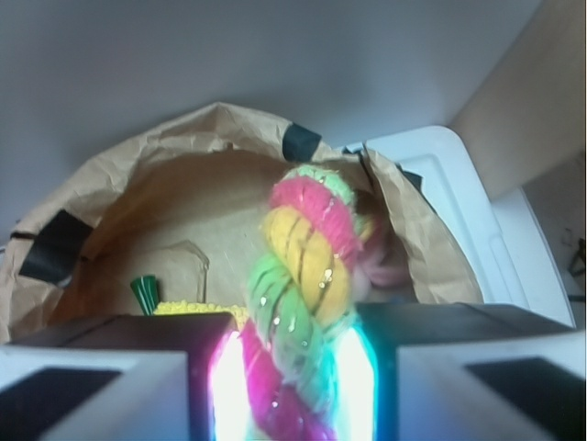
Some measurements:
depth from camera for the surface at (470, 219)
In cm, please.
23.0

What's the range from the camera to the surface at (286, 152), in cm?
15.0

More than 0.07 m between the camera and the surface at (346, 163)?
Yes.

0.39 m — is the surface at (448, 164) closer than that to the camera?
Yes.

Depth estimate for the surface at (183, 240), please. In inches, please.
9.1

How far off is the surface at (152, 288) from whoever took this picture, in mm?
216

